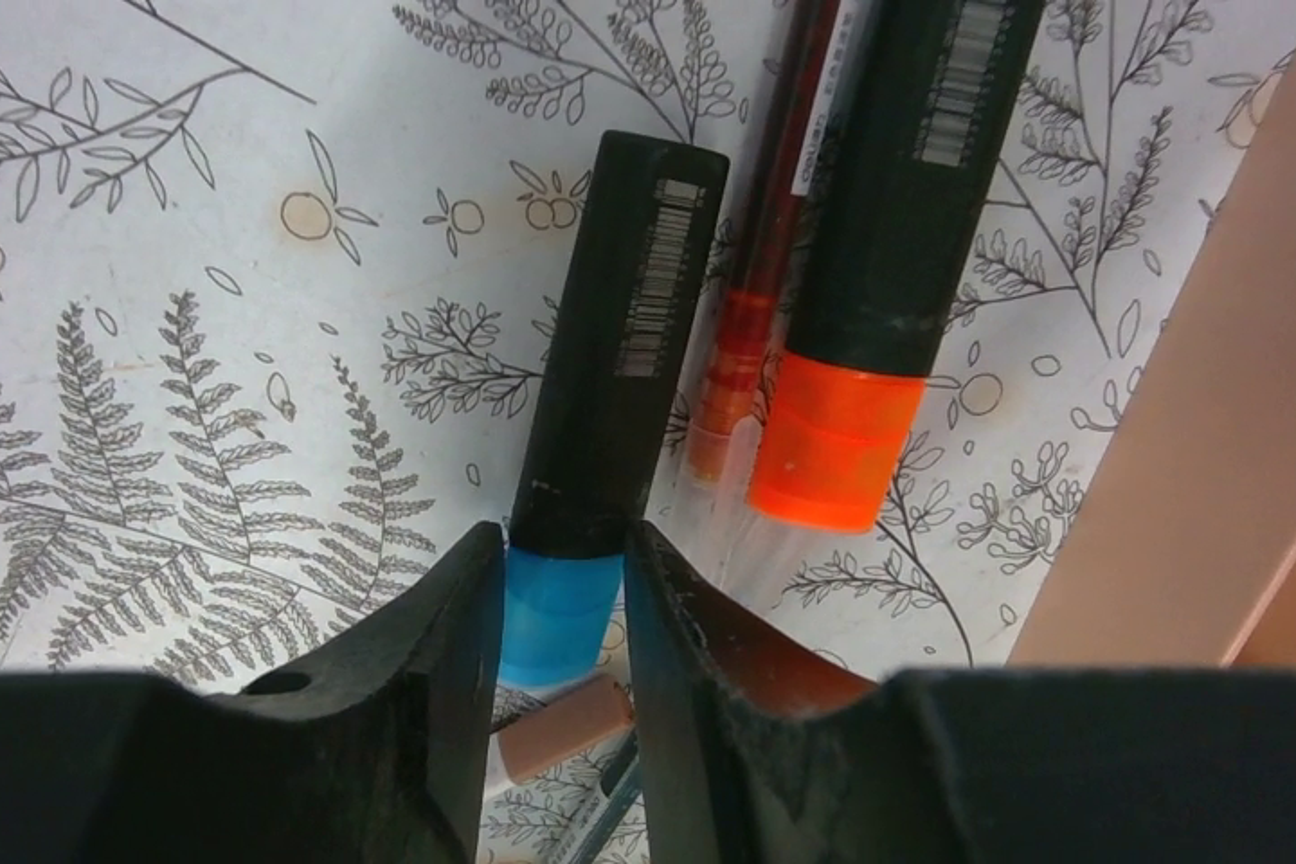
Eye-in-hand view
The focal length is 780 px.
In the real world, how wide is the orange cap at x=843, y=409? 2.5cm
In the real world, how wide is the blue-capped marker? 2.3cm
Estimate the actual length of the blue-capped marker. 10.2cm
How far do you reckon the blue cap at x=562, y=593 is from the orange cap at x=843, y=409? 6.1cm
